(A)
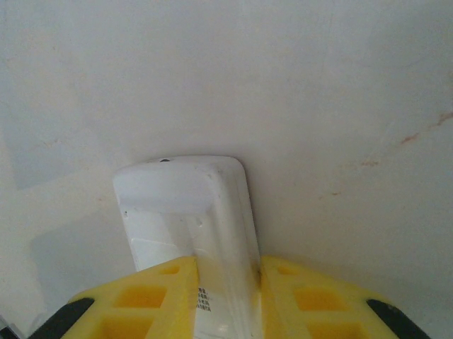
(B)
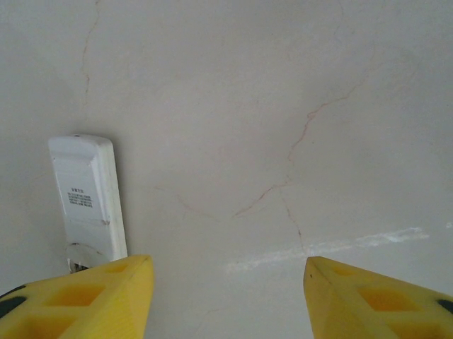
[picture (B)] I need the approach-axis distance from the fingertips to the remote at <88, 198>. 0.110 meters
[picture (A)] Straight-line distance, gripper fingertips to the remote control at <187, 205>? 0.028 meters
